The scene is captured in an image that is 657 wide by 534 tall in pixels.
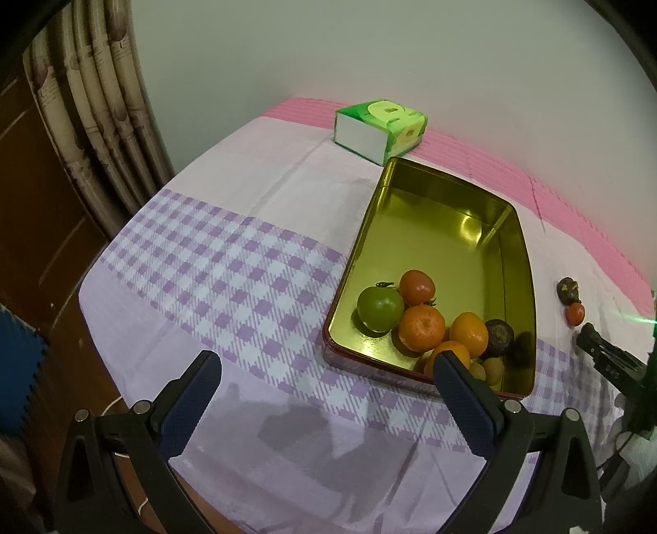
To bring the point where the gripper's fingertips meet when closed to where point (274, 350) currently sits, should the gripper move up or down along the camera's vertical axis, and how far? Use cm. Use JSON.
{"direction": "down", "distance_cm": 2.3}

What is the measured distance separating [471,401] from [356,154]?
0.36 meters

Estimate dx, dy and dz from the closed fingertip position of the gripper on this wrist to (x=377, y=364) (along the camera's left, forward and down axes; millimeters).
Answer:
(-33, 22, 20)

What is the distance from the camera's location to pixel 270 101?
0.53 meters

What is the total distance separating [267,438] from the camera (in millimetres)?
159

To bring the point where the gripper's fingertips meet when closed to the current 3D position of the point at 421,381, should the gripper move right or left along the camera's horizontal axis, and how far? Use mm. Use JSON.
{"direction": "right", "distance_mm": 63}

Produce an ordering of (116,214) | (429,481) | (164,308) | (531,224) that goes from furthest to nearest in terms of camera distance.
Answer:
(116,214) > (531,224) > (164,308) > (429,481)

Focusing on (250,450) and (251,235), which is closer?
(250,450)

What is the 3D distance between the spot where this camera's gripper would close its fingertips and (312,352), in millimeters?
73

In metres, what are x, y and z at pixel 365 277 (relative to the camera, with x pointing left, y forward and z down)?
(-0.036, 0.235, -0.002)

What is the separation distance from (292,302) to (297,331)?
2.7cm

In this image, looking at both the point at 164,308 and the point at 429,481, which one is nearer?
the point at 429,481

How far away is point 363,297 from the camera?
7.67 inches

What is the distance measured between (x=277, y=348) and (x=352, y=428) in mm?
88

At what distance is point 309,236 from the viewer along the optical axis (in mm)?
257

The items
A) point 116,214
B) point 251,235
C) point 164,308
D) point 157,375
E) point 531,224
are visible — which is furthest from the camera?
point 116,214

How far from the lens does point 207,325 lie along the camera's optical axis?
7.96 inches

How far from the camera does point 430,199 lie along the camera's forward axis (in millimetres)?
298

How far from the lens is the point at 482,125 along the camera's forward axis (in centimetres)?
37.1

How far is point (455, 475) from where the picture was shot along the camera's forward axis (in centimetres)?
14.2

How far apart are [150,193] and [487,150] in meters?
1.21

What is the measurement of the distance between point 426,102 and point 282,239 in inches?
16.87

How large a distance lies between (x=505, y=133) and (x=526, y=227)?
0.23 m

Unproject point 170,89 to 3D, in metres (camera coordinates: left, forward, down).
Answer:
(0.543, 0.562, -0.658)

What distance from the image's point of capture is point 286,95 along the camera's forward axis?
1.648ft

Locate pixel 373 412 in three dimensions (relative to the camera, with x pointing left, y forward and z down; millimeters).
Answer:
(-36, 174, 103)

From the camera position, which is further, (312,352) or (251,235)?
(251,235)
